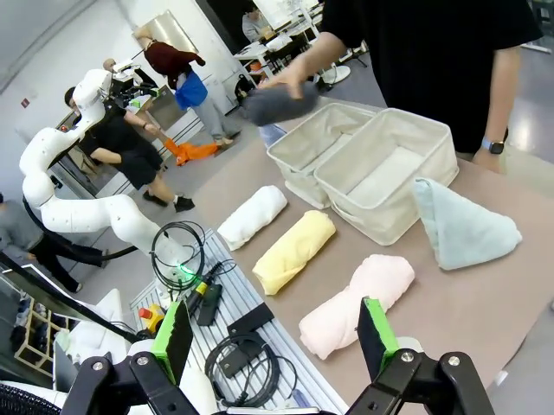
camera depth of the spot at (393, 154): 822 mm
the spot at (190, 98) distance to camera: 2970 mm
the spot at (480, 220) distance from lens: 470 mm
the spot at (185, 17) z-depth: 3704 mm
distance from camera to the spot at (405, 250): 630 mm
